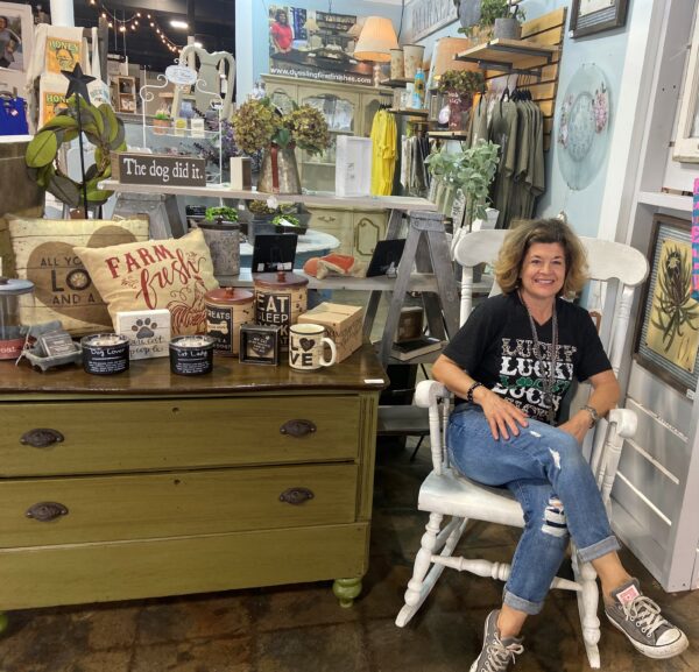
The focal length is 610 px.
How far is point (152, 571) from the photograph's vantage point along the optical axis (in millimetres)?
1745

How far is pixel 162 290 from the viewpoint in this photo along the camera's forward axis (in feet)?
6.18

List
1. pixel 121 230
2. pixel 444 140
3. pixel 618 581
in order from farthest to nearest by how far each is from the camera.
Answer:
pixel 444 140
pixel 121 230
pixel 618 581

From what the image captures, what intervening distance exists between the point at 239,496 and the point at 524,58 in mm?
3266

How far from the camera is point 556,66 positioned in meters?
3.52

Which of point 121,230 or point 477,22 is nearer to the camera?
point 121,230

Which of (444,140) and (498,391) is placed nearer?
(498,391)

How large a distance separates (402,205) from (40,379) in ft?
4.42

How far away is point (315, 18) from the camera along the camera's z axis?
7.08m

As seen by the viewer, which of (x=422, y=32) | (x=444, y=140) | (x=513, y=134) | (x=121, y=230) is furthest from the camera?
(x=422, y=32)

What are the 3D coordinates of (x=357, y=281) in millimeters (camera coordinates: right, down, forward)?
(29, -208, 2332)

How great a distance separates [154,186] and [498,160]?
6.32ft

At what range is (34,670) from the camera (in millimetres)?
1646

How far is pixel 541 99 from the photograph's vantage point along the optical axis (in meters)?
3.71

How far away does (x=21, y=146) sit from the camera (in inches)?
80.0

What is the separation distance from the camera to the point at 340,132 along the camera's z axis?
7.18m

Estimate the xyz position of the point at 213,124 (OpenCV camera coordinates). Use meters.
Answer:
(-1.12, -1.74, 5.06)

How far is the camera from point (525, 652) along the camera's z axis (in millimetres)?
1774

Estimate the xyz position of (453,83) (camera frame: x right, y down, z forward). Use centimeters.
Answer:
(75, -183, 444)

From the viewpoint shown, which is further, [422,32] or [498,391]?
[422,32]

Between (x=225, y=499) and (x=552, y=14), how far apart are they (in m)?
3.28

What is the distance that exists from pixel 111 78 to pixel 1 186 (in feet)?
21.6

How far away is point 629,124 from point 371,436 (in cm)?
146
